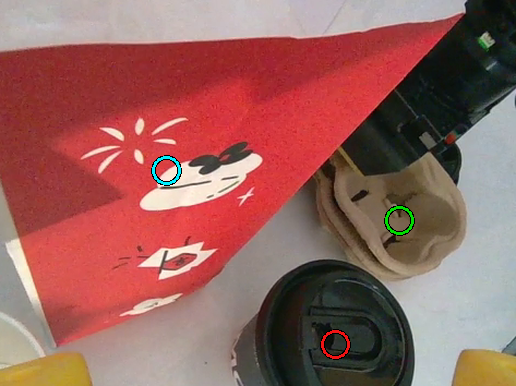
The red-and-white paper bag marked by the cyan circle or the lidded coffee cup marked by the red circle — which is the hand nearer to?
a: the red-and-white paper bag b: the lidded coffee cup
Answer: a
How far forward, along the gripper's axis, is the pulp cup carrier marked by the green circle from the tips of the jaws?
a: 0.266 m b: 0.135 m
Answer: a
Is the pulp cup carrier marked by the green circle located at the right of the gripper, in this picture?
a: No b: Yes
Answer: b
